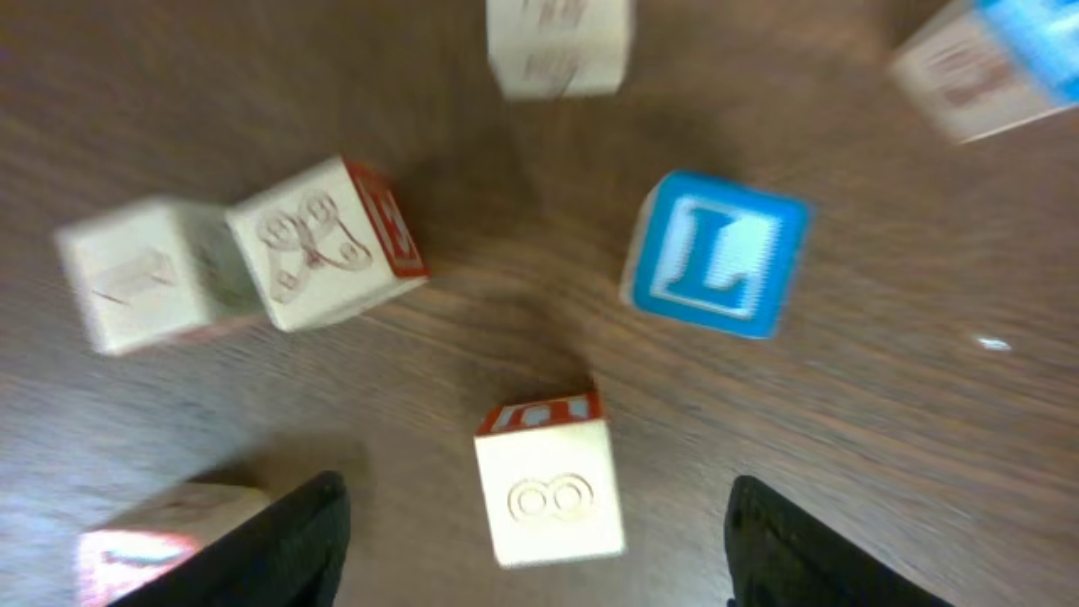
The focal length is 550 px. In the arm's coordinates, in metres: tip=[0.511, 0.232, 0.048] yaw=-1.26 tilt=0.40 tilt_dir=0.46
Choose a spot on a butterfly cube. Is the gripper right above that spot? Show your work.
Butterfly cube: pixel (545, 461)
Going straight down, the gripper lands at: (542, 455)
Error right in the image ~ 0.001 m
Error up in the image ~ -0.001 m
Image right, in the arm's axes = (cos(yaw), sin(yaw)) = (cos(-1.26), sin(-1.26)) = (0.306, -0.952)
Image up, in the arm's axes = (-sin(yaw), cos(yaw)) = (0.952, 0.306)
Move = error right * image right + error up * image up = 0.001 * (0.306, -0.952) + (-0.001) * (0.952, 0.306) = (-0.001, -0.001) m
New position = tip + move = (0.511, 0.232) + (-0.001, -0.001) = (0.510, 0.231) m
Distance to move = sqrt((-0.001)**2 + (-0.001)**2) = 0.001 m
Lined up (within 0.02 m)? 0.001 < 0.02, so yes
